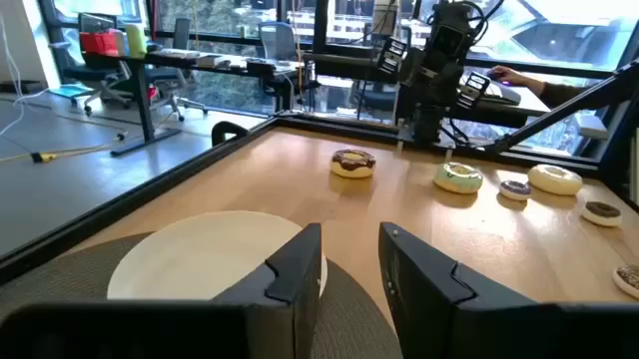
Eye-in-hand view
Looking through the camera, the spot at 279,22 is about 127 inches away.
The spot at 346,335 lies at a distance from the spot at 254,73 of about 79 inches.
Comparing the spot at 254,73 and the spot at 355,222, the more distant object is the spot at 254,73.
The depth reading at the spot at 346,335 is 11 inches.
